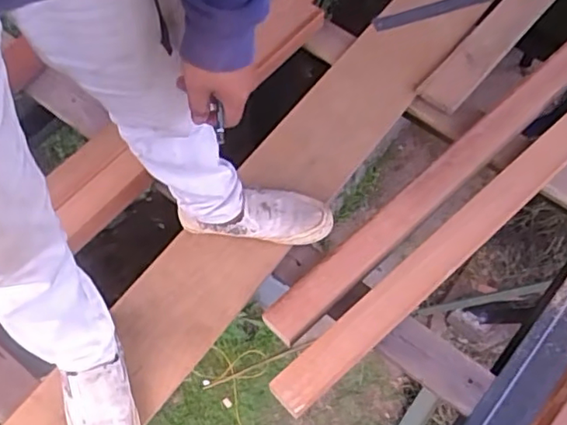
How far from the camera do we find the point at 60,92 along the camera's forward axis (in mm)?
1293

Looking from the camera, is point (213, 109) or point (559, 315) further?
point (559, 315)

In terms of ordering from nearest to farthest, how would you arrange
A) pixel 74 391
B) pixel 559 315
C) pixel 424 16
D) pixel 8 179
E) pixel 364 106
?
pixel 8 179 → pixel 74 391 → pixel 559 315 → pixel 364 106 → pixel 424 16

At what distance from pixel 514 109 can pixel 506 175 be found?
151mm

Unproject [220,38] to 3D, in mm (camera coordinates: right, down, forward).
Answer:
(-59, -159, 585)

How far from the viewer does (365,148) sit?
1225 millimetres

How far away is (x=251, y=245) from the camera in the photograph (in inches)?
42.78

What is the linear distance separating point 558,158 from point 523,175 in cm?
7.5

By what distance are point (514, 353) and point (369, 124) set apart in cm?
54.6

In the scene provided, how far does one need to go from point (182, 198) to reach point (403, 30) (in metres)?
0.699

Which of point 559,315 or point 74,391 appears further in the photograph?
point 559,315

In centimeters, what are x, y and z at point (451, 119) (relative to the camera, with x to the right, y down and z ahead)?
(35.0, -18.4, 125.8)

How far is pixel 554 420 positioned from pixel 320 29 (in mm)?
1211

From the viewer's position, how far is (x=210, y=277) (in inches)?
41.82

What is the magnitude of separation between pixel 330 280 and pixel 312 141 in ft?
1.121

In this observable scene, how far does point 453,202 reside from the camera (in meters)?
1.153

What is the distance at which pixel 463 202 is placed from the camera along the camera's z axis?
116.0 centimetres

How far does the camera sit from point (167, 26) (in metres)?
0.665

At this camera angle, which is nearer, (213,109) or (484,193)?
(213,109)

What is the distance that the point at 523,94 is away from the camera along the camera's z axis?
1270mm

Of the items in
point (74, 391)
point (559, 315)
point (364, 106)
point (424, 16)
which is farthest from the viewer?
point (424, 16)

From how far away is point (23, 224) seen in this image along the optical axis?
2.015 ft

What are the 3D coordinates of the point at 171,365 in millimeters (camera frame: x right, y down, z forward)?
(-189, 262, 972)
